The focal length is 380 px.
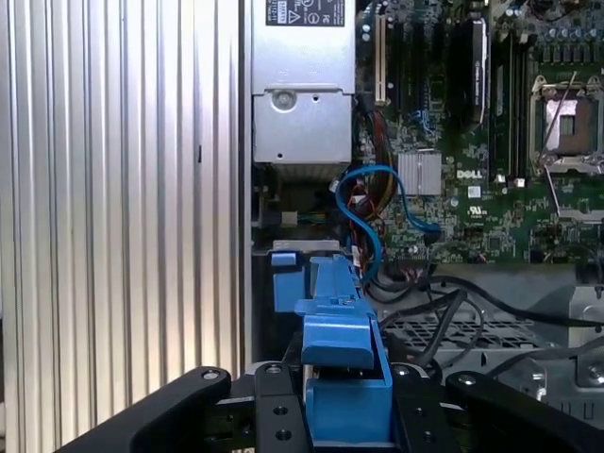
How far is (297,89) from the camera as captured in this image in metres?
0.236

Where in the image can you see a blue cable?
(371, 233)

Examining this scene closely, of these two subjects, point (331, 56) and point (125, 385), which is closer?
point (331, 56)

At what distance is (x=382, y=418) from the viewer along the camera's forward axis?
9.7 cm

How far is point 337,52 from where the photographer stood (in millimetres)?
237

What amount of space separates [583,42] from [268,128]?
37.2cm

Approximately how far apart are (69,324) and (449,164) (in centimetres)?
43.6

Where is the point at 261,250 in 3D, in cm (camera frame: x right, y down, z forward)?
(-2.7, 1.3, 25.7)

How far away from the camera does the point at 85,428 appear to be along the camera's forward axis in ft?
1.295

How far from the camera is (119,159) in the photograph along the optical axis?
392 mm

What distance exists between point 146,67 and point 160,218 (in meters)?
0.161

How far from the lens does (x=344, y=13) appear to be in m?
0.236

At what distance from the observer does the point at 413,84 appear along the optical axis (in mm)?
385

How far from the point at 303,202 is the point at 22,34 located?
0.348 m

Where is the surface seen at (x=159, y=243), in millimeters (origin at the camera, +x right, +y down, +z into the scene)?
(-151, 13, 396)

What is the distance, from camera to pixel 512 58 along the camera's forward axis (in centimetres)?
37.5

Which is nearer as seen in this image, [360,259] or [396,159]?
[360,259]
